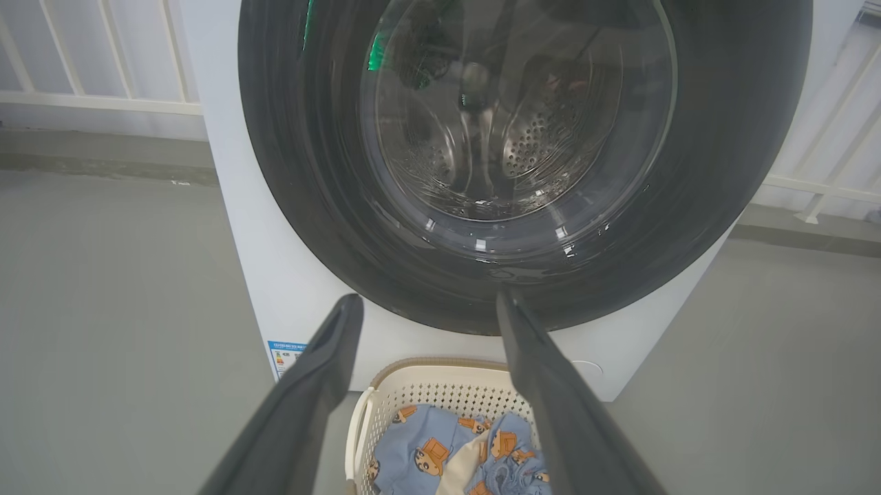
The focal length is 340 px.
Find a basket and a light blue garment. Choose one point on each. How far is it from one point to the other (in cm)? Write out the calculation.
Basket: at (466, 386), depth ≈ 50.7 cm
Light blue garment: at (427, 435), depth ≈ 47.6 cm
Gap in the image plane ≈ 8.1 cm
Depth gap = 50.7 − 47.6 = 3.1 cm
Straight-line distance = √(gap in the image plane² + depth gap²) = √(8.1² + 3.1²) = 8.7 cm
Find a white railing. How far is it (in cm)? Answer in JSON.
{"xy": [99, 102], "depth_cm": 99.9}
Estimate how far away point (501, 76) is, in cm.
33.1
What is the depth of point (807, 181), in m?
1.135
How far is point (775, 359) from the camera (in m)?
0.727
